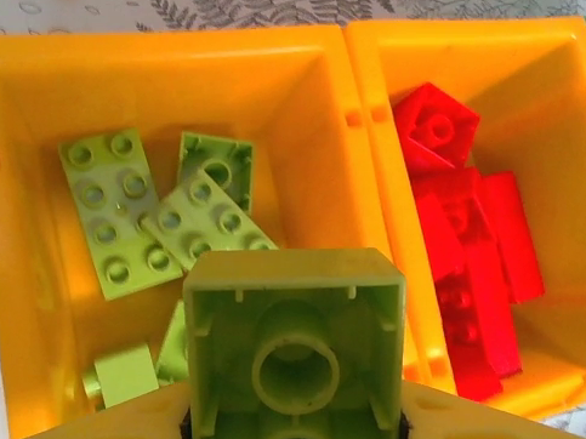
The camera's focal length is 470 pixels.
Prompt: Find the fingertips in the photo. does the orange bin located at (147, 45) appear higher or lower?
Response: higher

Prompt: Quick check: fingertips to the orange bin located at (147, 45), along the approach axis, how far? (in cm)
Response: approx. 8.2 centimetres

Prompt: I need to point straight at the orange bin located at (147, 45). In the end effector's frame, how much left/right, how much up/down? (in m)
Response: 0.043 metres left, 0.060 metres up

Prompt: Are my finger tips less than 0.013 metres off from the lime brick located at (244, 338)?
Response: nope

